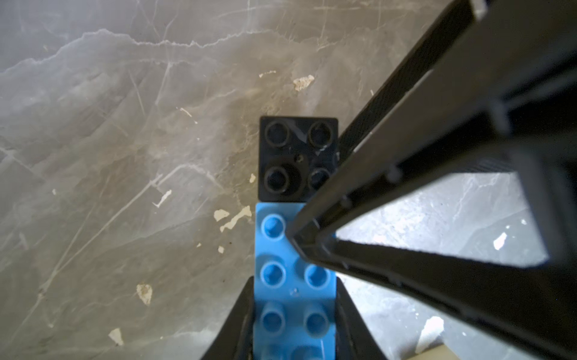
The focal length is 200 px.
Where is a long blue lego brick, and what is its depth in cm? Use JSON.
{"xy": [295, 286], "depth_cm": 7.5}
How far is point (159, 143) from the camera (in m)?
0.135
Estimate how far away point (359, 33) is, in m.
0.145
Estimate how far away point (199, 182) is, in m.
0.134
